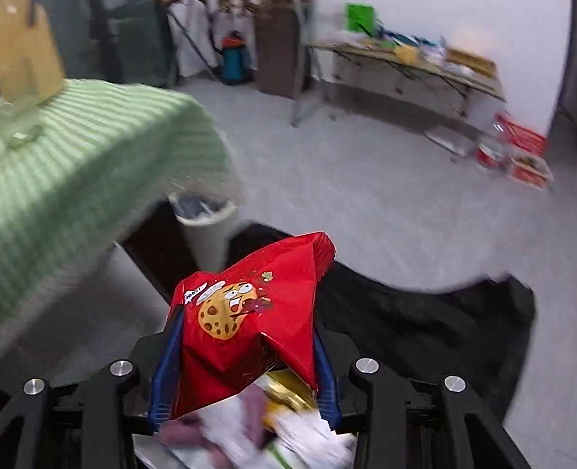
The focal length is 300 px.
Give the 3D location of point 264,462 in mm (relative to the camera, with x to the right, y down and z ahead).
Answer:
(-13, 197, 208)

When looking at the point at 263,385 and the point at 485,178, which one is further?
the point at 485,178

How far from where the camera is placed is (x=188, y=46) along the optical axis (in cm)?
232.4

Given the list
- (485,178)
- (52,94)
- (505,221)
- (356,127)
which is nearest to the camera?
(52,94)

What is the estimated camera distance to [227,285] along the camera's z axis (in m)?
0.103

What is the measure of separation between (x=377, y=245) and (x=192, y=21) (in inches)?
97.76

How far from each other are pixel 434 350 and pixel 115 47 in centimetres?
270.4

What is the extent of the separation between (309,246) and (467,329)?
298 mm

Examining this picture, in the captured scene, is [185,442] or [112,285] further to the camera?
[112,285]

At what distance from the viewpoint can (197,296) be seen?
10.3 cm

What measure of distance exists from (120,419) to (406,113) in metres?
2.279

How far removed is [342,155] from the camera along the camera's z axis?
155.6 cm

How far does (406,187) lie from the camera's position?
137.9cm

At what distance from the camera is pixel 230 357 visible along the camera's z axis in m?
0.089

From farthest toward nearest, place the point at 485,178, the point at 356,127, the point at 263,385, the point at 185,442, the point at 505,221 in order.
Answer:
the point at 356,127 > the point at 485,178 > the point at 505,221 > the point at 263,385 > the point at 185,442

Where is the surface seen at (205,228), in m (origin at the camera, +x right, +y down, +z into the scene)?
(-0.223, -0.015, 0.798)

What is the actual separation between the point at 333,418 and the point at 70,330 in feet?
3.797

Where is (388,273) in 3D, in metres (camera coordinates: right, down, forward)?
(0.365, 0.140, 1.053)

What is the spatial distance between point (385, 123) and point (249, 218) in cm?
118.5

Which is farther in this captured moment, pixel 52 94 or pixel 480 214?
pixel 480 214

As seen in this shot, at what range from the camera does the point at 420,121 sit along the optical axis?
1851 mm

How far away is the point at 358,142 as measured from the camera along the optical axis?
65.14 inches

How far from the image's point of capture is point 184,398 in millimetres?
91
